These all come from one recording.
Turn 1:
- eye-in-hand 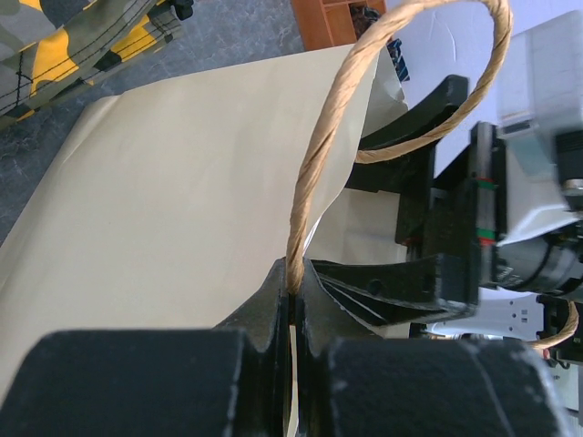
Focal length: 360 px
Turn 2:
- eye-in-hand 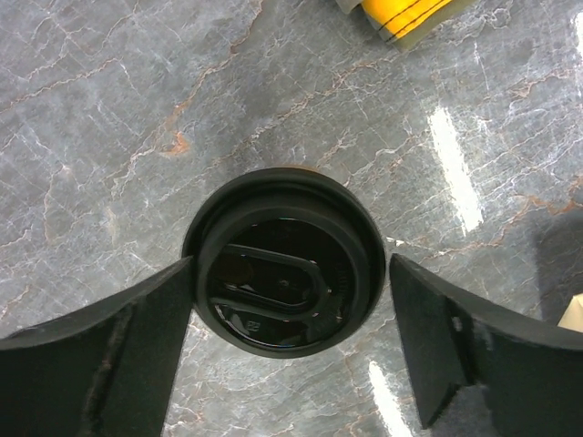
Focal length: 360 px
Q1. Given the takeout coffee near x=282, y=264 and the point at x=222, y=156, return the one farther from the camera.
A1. the point at x=222, y=156

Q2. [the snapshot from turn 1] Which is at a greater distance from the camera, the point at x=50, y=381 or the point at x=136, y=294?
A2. the point at x=136, y=294

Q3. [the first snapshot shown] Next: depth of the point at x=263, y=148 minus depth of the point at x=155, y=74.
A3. approx. -17.5 centimetres

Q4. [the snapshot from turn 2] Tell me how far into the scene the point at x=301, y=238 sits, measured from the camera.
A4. approx. 13.7 centimetres

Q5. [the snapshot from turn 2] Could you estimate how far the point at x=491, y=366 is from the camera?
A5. approx. 7.1 centimetres

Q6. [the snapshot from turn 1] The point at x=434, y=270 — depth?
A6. approx. 14.4 centimetres

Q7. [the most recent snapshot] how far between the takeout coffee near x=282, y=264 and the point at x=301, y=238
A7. approx. 1.3 centimetres

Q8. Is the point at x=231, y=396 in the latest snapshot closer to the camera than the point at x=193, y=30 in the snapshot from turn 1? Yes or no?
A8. yes

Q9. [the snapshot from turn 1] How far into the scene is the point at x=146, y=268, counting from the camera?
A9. approx. 19.0 centimetres

